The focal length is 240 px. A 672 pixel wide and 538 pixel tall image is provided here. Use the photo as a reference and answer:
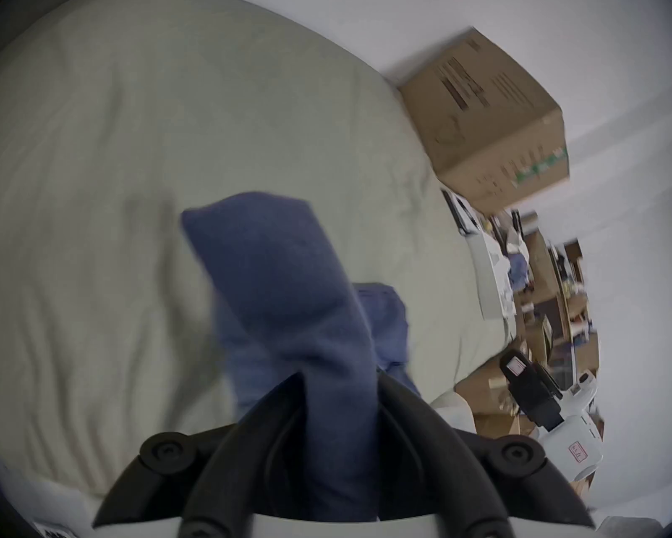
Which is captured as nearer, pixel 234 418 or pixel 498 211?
pixel 234 418

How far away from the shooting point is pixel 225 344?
0.692ft

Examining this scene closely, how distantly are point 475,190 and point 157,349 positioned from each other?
1.000 meters

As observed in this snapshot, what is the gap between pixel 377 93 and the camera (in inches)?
26.59

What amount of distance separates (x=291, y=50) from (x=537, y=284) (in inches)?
68.40

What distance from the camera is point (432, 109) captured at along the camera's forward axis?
73.3cm

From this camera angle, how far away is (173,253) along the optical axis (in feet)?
0.669

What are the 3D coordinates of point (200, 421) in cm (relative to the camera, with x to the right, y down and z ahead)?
(-12.7, 14.5, 17.2)

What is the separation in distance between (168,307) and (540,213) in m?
3.165

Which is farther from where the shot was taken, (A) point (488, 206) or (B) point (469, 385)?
(B) point (469, 385)

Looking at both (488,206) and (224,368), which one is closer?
(224,368)

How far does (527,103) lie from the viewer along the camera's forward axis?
1.434 ft

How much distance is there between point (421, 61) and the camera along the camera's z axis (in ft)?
2.472

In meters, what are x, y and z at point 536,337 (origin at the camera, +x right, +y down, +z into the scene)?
(1.314, 0.476, 1.167)

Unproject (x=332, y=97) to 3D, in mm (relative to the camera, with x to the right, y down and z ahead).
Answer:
(-12, -408, 473)

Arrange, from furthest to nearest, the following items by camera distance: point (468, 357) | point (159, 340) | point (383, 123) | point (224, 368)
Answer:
point (383, 123)
point (468, 357)
point (224, 368)
point (159, 340)

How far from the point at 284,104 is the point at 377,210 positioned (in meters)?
0.268

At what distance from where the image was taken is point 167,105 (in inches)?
8.85

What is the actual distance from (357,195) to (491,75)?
2.431ft

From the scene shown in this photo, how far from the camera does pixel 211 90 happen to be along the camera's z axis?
0.275 metres

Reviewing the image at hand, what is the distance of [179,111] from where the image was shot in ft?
0.773

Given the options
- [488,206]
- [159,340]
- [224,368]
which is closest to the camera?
[159,340]

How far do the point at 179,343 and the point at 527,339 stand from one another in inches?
70.03
